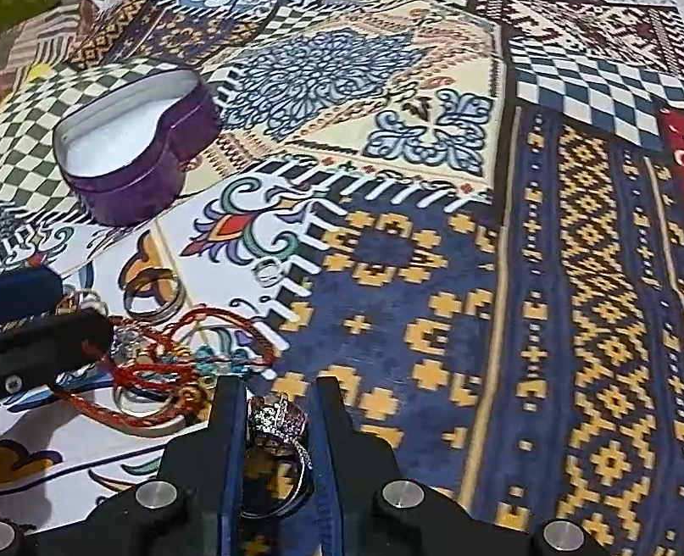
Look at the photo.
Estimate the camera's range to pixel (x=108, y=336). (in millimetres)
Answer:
About 150 millimetres.
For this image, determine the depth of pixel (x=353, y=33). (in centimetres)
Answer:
Its depth is about 34.8 centimetres.
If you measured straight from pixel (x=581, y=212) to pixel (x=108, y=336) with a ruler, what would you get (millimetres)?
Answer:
Approximately 186 millimetres.
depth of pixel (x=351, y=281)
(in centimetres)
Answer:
Pixel (x=351, y=281) sits about 16.6 centimetres away.
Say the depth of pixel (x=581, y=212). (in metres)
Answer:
0.202 metres or so.
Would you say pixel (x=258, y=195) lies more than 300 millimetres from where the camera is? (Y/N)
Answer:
N
